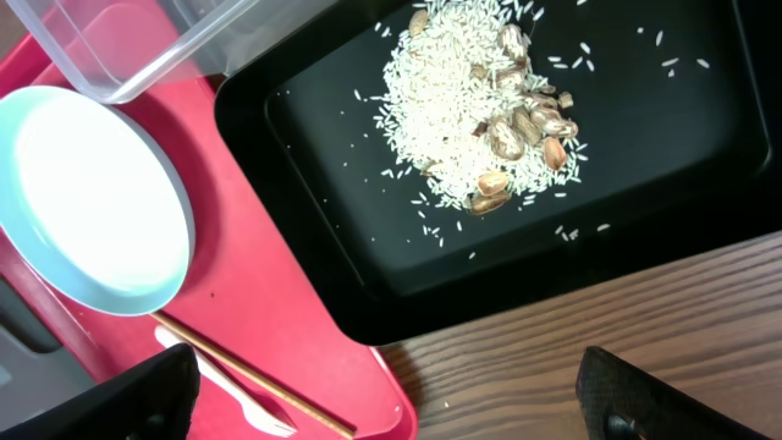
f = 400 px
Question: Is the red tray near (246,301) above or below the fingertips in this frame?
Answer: In the frame, the red tray near (246,301) is above the fingertips.

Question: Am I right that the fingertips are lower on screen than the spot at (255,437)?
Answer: No.

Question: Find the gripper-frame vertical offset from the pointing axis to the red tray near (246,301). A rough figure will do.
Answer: You'd move 5 inches down.

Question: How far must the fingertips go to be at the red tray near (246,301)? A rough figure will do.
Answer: Around 10 inches to the red tray near (246,301).

